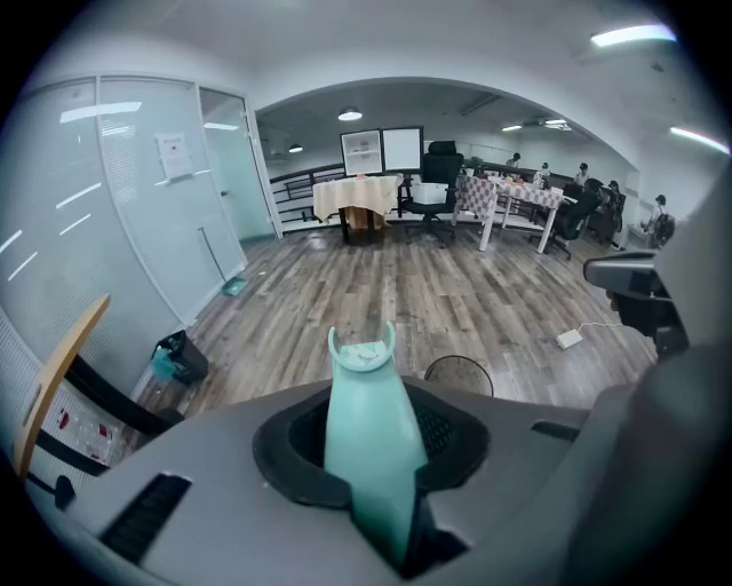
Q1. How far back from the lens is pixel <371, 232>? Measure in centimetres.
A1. From the viewpoint of this photo, pixel <371, 232> is 204.1 cm away.

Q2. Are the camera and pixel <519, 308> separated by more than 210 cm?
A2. No.

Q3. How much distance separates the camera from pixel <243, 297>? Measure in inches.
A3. The z-distance from the camera to pixel <243, 297> is 57.1 in.

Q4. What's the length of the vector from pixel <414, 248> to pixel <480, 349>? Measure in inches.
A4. The direct distance between pixel <414, 248> and pixel <480, 349> works out to 50.9 in.

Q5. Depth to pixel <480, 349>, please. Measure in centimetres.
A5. Pixel <480, 349> has a depth from the camera of 83.6 cm.

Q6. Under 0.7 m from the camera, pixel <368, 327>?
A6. No.

